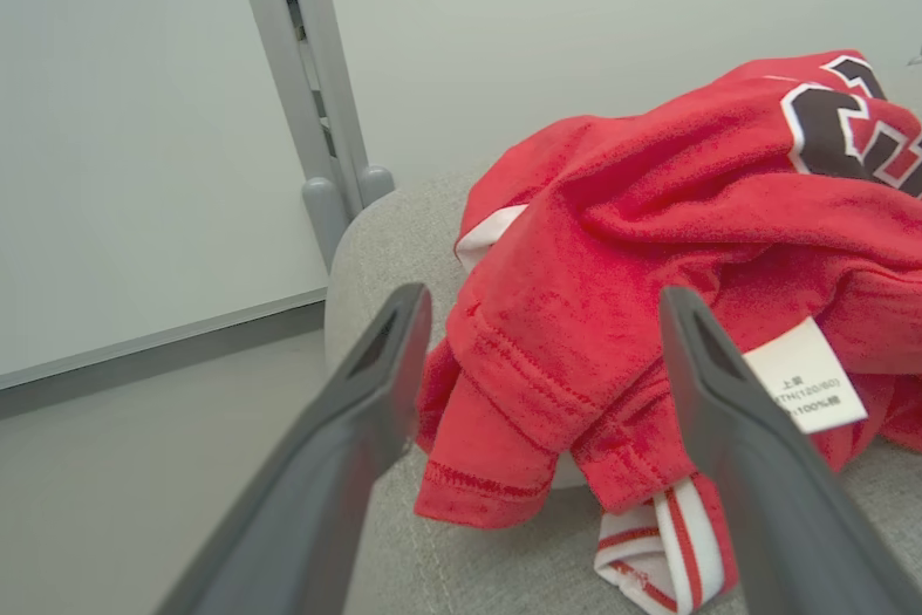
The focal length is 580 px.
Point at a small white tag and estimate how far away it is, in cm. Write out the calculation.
Location: (792, 363)
Opposite edges: (779, 338), (831, 428)
Size in the image = √((831 - 779)² + (428 - 338)²) = 104 px
Actual size ≈ 2.7 cm
Depth = focal length × actual size / size in the image = 580 × 2.7 / 104 = 15.1 cm
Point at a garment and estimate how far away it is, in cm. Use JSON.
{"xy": [762, 196], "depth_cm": 16.7}
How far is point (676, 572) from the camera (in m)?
0.16
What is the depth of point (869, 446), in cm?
20.6
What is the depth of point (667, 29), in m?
0.78
